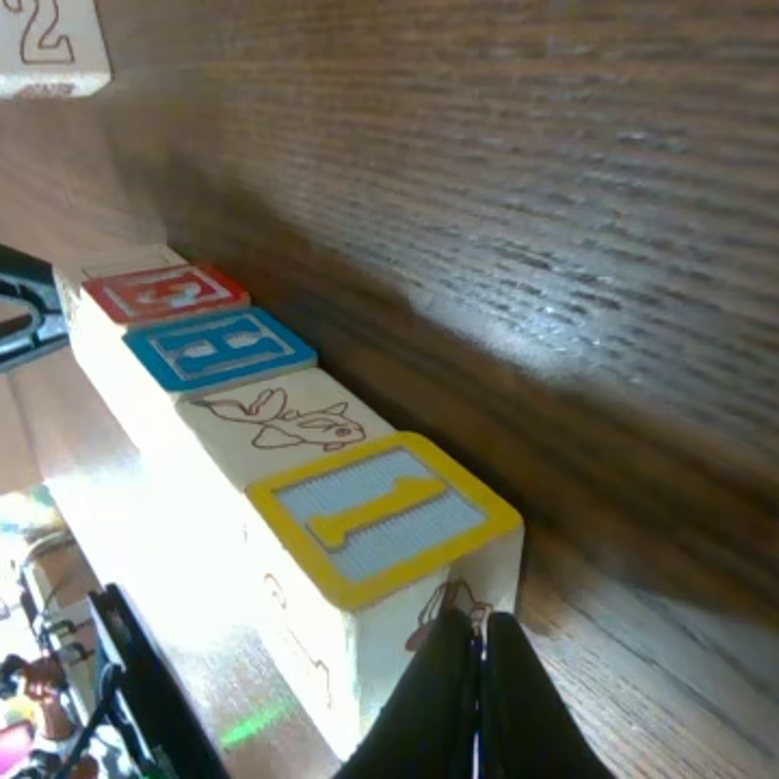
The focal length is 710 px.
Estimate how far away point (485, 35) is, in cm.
8.3
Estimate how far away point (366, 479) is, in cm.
10.9
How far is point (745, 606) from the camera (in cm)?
7.8
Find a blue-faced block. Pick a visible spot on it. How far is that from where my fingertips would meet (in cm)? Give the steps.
Where the fingertips would meet: at (470, 645), depth: about 9.5 cm
Blue-faced block: at (221, 349), depth: about 14.0 cm
Forward = object depth - fingertip depth = 14.0 - 9.5 = 4.5 cm
Right of the fingertips: about -5.0 cm
Down from the fingertips: about -4.2 cm
Total distance = sqrt(forward^2 + right^2 + down^2) = sqrt(4.5^2 + (-5.0)^2 + (-4.2)^2) = 7.9 cm
